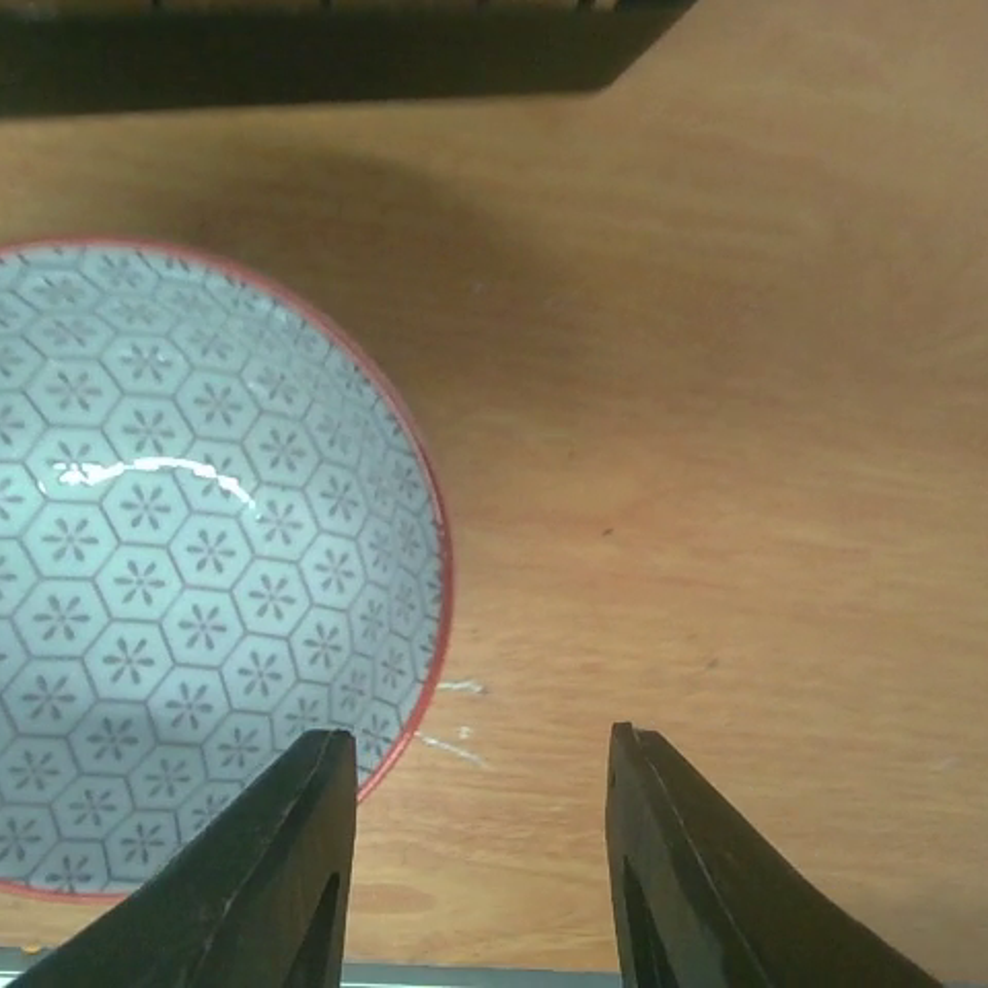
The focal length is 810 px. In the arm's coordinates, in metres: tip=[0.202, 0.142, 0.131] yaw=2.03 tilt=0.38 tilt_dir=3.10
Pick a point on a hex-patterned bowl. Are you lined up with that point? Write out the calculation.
Hex-patterned bowl: pixel (140, 544)
Where the gripper would land: (429, 636)
Gap right in the image ≈ -0.059 m
Gap up in the image ≈ 0.012 m
Image right, in the arm's axes = (cos(yaw), sin(yaw)) = (cos(2.03), sin(2.03)) = (-0.443, 0.896)
Image up, in the arm's axes = (-sin(yaw), cos(yaw)) = (-0.896, -0.443)
Move = gap right × image right + gap up × image up = -0.059 × (-0.443, 0.896) + 0.012 × (-0.896, -0.443) = (0.015, -0.058) m
Goal = tip + move = (0.202, 0.142) + (0.015, -0.058) = (0.217, 0.084) m
Distance to move = √(0.015² + (-0.058)²) = 0.060 m
Lined up (within 0.02 m)? 0.060 ≥ 0.02, so no
